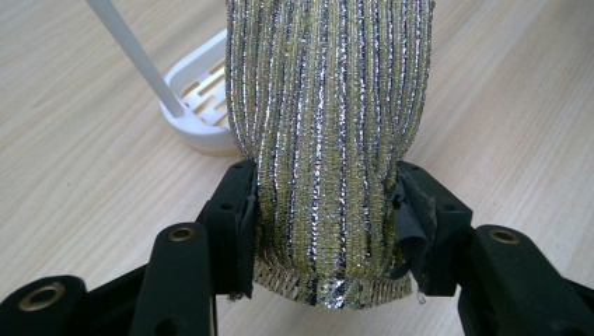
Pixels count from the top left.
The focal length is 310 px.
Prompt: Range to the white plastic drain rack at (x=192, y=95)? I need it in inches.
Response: 7.7 in

